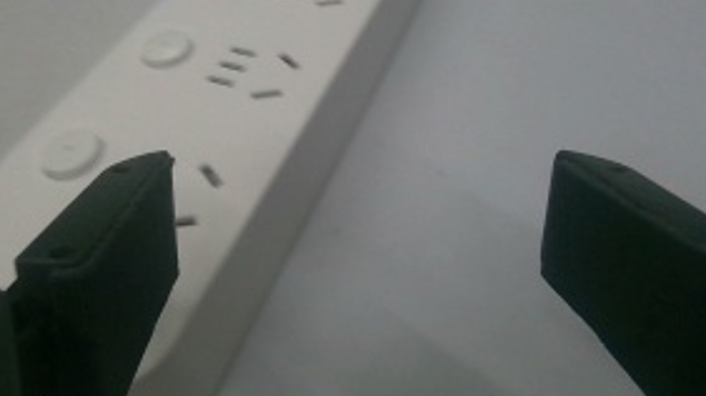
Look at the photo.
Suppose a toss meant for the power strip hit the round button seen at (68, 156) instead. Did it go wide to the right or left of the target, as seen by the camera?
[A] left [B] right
[A] left
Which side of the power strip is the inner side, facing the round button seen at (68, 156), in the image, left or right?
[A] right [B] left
[B] left
